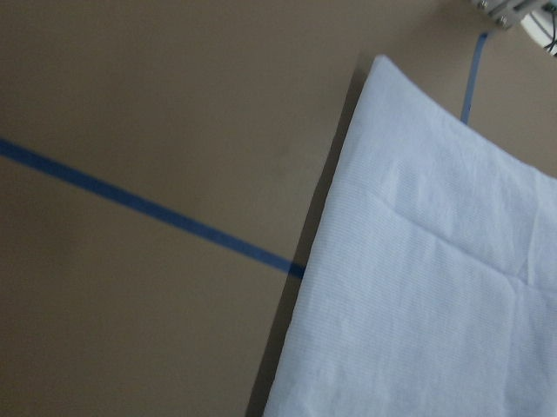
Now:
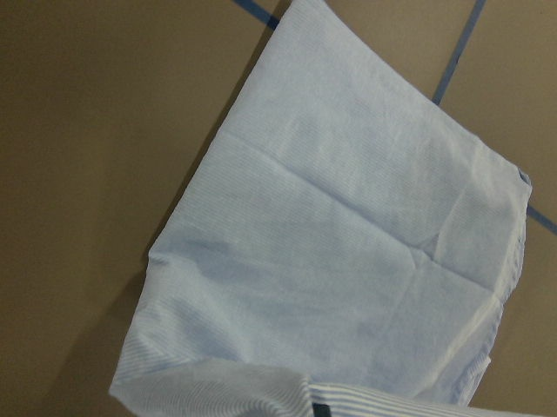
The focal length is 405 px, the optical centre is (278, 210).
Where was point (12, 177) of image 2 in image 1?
out of view
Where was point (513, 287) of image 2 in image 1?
out of view
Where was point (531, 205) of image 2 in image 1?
out of view
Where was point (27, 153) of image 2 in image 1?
out of view
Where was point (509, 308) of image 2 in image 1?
out of view
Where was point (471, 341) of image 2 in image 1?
out of view
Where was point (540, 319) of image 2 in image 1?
out of view
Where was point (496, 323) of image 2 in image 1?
out of view
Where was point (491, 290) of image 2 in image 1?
out of view
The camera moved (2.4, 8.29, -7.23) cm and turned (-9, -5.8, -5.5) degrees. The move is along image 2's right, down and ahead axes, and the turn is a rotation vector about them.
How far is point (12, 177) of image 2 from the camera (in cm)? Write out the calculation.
In image 1: out of view, so can't triangulate
Estimated depth ≈ 28.5 cm
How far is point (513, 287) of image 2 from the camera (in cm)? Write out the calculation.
In image 1: out of view, so can't triangulate
Estimated depth ≈ 43.7 cm
